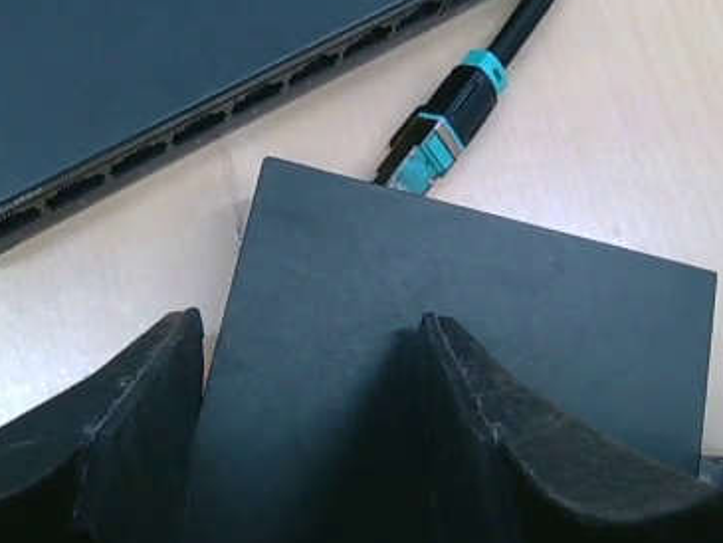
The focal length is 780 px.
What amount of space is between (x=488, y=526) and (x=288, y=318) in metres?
0.064

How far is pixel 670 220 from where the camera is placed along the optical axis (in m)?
0.187

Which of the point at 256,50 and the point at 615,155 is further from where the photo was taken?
the point at 615,155

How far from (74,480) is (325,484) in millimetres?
66

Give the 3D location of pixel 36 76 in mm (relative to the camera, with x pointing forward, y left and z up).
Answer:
(143, 61, 37)

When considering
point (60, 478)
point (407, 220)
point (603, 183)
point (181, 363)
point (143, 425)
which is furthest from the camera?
point (603, 183)

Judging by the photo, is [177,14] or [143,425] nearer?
[143,425]

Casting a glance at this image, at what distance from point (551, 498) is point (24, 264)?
0.131 metres

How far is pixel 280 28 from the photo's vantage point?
0.499ft

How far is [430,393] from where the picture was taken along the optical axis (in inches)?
5.34

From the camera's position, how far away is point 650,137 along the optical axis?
0.625ft

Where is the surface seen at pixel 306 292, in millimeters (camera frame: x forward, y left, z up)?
(143, 10, -4)

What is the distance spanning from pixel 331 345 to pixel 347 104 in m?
0.064

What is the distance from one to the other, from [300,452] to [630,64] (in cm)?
12.8

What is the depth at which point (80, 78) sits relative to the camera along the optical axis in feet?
0.472

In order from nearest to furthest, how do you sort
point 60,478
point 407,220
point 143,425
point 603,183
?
point 60,478 < point 143,425 < point 407,220 < point 603,183

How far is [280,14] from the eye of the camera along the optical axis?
0.153 m

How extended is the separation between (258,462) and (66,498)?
0.063 m

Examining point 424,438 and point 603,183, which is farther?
point 603,183

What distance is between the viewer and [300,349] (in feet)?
0.462

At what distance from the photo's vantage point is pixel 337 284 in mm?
144

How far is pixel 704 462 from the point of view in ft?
0.546

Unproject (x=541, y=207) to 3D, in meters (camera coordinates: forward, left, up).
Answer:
(0.182, -0.042, 0.015)
